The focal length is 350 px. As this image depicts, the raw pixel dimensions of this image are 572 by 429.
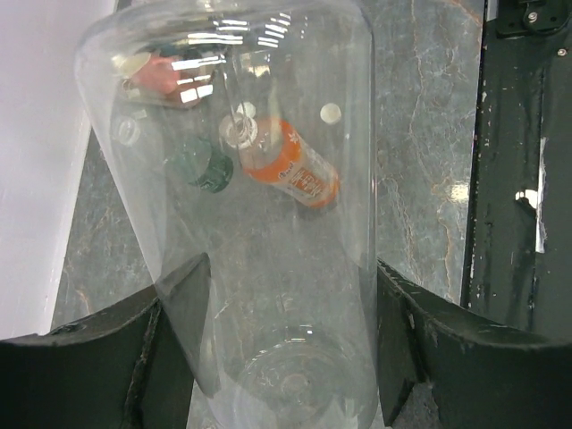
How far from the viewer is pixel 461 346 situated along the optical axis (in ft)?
0.22

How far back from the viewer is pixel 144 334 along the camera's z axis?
85 millimetres

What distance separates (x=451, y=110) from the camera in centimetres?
42.8

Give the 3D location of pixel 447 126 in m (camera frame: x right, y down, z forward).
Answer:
(0.191, -0.109, 0.427)

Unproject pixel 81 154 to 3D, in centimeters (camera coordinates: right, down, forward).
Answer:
(-43.0, -12.6, 71.4)

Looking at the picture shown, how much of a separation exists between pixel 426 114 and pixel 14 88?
693 millimetres

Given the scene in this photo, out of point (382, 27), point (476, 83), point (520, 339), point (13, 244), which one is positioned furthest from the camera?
point (13, 244)

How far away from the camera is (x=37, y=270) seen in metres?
0.67

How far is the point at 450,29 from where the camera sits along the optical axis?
443 millimetres

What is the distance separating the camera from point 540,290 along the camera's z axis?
0.36 meters

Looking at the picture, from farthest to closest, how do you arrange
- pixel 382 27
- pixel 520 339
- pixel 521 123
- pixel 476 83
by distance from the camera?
pixel 382 27, pixel 476 83, pixel 521 123, pixel 520 339

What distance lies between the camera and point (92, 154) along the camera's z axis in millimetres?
702

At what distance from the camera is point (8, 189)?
618 millimetres

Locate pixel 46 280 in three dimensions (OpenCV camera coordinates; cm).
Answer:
(-48.0, 12.6, 68.0)

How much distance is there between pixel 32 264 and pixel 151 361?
2.405ft

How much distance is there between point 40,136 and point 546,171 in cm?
80.9

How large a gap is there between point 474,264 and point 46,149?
753 mm

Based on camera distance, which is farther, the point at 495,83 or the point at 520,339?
the point at 495,83

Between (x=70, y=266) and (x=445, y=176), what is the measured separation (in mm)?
684

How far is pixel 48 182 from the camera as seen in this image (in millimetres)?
674

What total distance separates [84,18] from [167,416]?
34.21 inches

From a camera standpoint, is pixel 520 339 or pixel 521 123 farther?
pixel 521 123

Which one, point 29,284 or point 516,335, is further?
point 29,284
